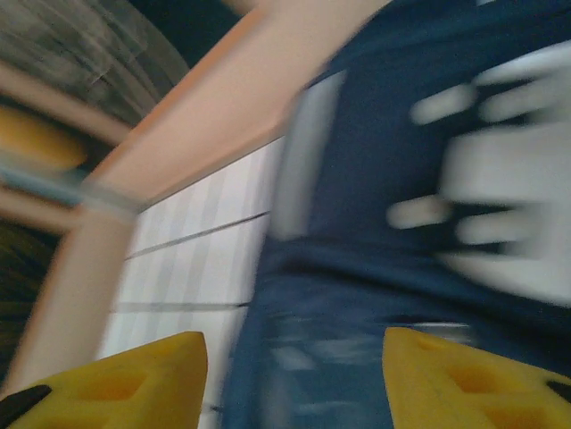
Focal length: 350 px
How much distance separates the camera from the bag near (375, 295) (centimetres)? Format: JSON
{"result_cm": 18.4}
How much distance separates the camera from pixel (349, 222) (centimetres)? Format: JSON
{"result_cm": 21.6}
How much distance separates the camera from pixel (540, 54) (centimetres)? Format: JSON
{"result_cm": 15.9}
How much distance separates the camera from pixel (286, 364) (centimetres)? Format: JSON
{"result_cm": 21.4}
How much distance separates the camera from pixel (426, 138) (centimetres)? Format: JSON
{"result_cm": 19.3}
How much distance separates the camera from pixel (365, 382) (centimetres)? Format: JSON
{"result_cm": 17.1}
